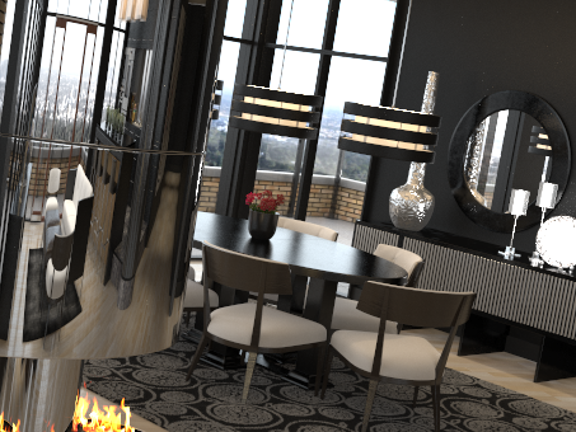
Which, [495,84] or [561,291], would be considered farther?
[495,84]

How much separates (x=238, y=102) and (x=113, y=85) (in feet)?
12.1

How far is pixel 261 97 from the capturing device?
655 centimetres

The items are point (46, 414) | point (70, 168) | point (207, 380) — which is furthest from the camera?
point (207, 380)

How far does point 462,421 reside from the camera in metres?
6.31

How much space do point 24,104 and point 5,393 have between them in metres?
0.88

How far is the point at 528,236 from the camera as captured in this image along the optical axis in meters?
8.35

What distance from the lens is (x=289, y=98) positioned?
6.54 metres

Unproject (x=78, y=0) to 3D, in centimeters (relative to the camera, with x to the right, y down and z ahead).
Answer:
(-54, -56, 290)

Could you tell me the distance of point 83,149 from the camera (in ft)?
9.77

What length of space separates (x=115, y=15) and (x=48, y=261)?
676mm

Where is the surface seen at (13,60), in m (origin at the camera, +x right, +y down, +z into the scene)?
(-0.71, -0.40, 2.88)

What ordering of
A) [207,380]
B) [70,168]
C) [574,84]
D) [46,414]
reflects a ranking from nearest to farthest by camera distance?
[70,168]
[46,414]
[207,380]
[574,84]

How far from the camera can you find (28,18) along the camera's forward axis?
2.87 m

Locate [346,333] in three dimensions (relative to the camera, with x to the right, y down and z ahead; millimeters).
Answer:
(319, 644, 6146)

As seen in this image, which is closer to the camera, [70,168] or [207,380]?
[70,168]

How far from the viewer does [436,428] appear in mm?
5907

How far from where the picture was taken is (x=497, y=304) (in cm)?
780

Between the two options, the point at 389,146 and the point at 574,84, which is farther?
the point at 574,84

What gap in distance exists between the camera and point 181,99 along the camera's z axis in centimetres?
316

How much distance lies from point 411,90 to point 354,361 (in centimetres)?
373

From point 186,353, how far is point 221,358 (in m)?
0.29

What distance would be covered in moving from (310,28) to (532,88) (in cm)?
233
